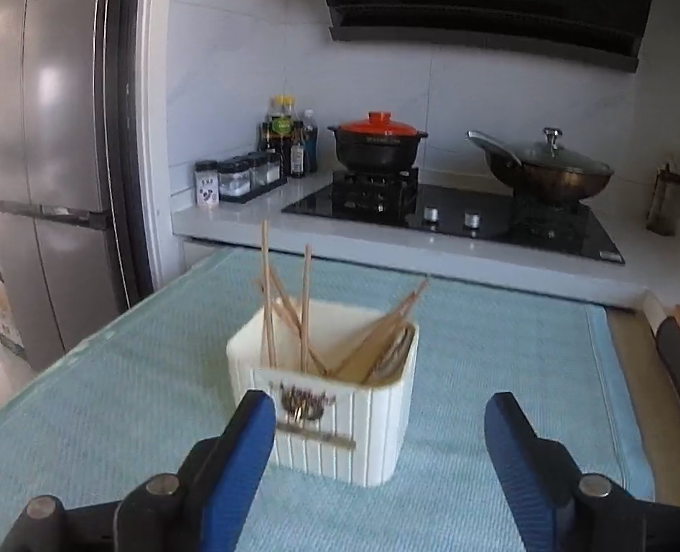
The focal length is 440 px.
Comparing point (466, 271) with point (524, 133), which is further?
point (524, 133)

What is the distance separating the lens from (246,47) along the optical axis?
1.108 meters

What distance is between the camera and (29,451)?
15.09 inches

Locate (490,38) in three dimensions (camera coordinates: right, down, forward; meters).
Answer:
(0.392, -0.646, 1.017)

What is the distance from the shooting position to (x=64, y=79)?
0.899 m

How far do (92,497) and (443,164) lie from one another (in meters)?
1.221

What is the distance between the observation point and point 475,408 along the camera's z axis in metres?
0.489

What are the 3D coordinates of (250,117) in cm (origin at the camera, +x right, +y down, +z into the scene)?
(-26.5, -46.1, 121.4)

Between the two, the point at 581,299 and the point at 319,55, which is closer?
the point at 581,299

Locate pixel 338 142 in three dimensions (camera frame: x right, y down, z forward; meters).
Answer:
(-0.007, -0.330, 1.060)

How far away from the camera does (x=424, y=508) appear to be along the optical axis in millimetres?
361

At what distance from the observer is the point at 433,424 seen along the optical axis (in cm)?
46.6

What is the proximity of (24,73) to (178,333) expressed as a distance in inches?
41.04

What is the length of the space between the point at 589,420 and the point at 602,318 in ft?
0.911

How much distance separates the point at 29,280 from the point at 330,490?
1442 mm

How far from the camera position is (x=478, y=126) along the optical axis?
1.199 m

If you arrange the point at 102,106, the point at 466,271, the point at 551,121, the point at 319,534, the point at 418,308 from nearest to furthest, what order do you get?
the point at 319,534 → the point at 418,308 → the point at 466,271 → the point at 102,106 → the point at 551,121

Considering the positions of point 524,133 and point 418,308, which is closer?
point 418,308

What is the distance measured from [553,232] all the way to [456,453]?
646 millimetres

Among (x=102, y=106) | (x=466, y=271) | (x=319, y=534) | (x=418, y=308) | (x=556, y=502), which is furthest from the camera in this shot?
(x=102, y=106)

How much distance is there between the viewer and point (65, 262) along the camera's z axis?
44.89 inches

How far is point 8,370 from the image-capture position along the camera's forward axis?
1.618 m

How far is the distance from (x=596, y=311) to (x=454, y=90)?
0.800 m
